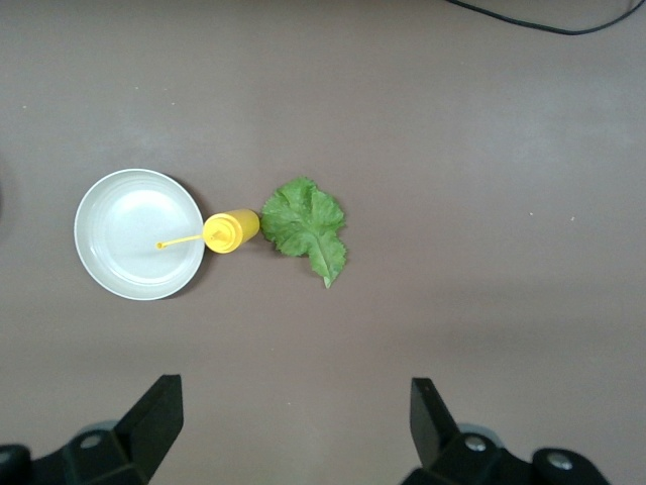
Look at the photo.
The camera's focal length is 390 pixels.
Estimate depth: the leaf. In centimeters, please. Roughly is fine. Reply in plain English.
Roughly 59 centimetres from the viewpoint.
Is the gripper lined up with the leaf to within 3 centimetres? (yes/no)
No.
